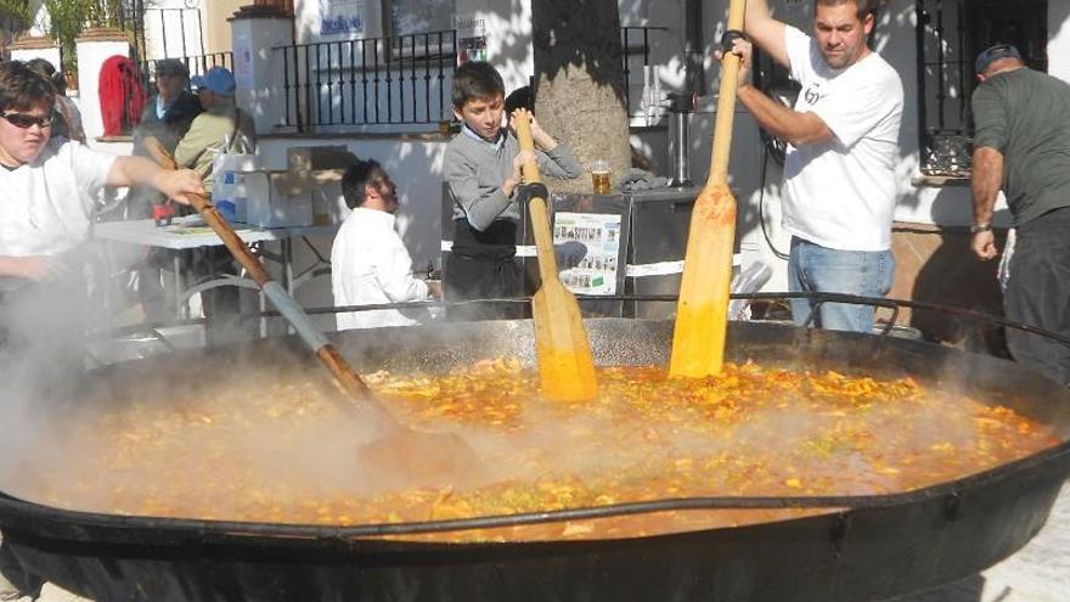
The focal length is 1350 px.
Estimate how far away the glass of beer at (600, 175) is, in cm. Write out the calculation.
Edge pixels: (599, 159), (604, 194)
True span: about 19.1 cm
Apparent span = sqrt((604 - 599)^2 + (194 - 159)^2) = 35 px
Distance from the camera = focal length * true span / apparent span = 1350 * 19.1 / 35 = 736.7 cm
